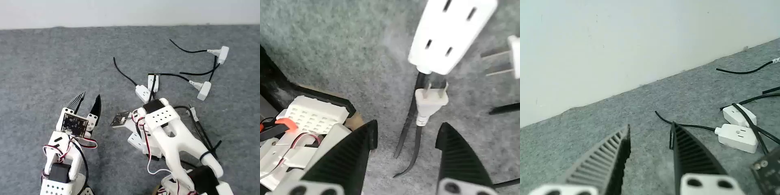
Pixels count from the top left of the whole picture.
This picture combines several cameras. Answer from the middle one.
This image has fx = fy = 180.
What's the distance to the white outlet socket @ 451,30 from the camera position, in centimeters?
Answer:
10.3
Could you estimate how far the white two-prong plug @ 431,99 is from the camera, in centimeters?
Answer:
14.5
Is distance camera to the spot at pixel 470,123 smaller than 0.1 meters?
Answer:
no
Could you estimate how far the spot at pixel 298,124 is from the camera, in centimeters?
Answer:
19.8
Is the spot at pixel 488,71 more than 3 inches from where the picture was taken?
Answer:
yes
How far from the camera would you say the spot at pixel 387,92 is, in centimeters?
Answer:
16.4
